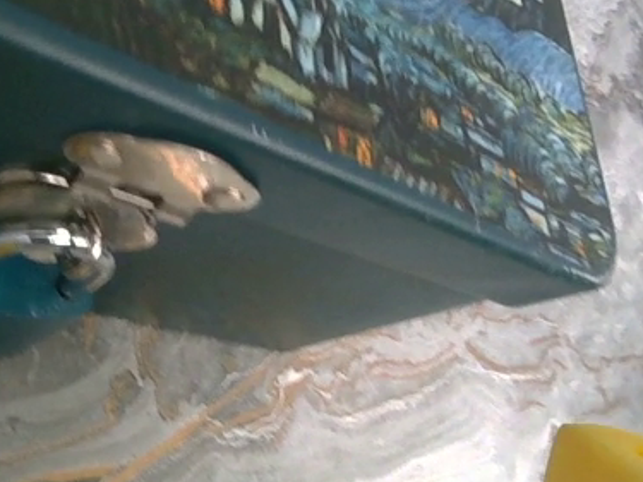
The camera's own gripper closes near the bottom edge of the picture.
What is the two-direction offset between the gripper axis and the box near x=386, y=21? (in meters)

0.021 m to the right / 0.055 m up

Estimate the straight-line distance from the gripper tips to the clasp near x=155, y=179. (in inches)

about 1.7 in

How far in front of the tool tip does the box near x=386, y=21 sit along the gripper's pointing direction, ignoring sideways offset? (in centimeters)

about 2.6 cm

